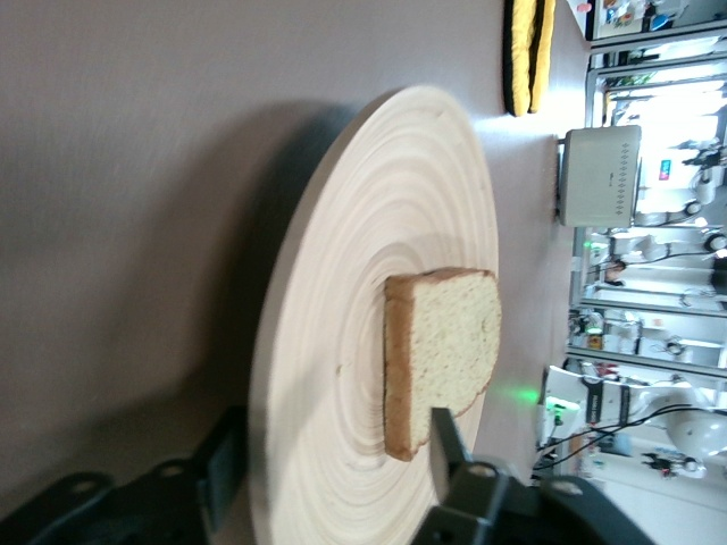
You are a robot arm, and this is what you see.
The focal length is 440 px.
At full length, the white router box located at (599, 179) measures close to 9.2 inches.
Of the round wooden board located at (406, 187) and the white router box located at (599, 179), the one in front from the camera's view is the round wooden board.
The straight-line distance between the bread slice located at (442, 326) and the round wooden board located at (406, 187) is 3.9 inches.
